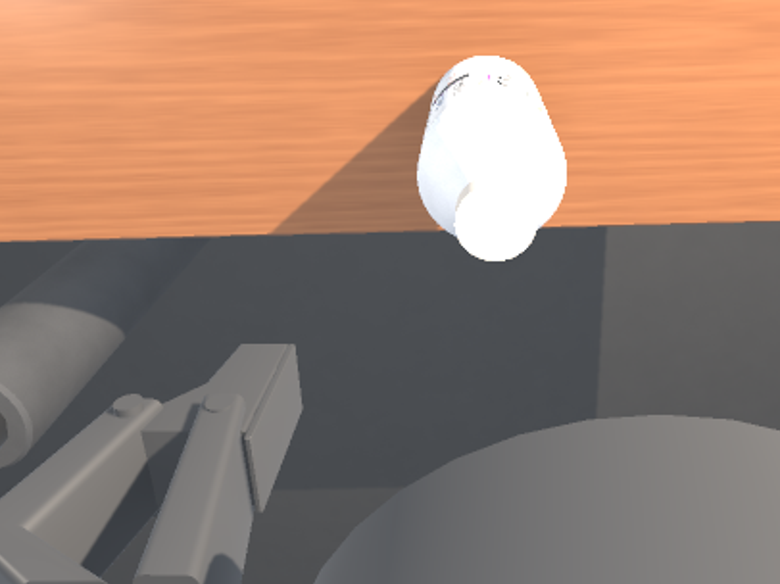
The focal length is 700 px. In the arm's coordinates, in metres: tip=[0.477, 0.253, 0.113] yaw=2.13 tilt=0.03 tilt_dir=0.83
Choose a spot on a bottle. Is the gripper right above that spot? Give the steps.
Bottle: pixel (490, 158)
Going straight down, the gripper lands at: (517, 163)
Offset right in the image ≈ -0.011 m
Offset up in the image ≈ 0.002 m
Image right, in the arm's axes = (cos(yaw), sin(yaw)) = (cos(2.13), sin(2.13)) = (-0.531, 0.848)
Image up, in the arm's axes = (-sin(yaw), cos(yaw)) = (-0.848, -0.531)
Move = offset right × image right + offset up × image up = -0.011 × (-0.531, 0.848) + 0.002 × (-0.848, -0.531) = (0.004, -0.010) m
Goal = tip + move = (0.477, 0.253) + (0.004, -0.010) = (0.481, 0.243) m
Length of the move = √(0.004² + (-0.010)²) = 0.011 m
Lined up (within 0.02 m)? 0.011 < 0.02, so yes
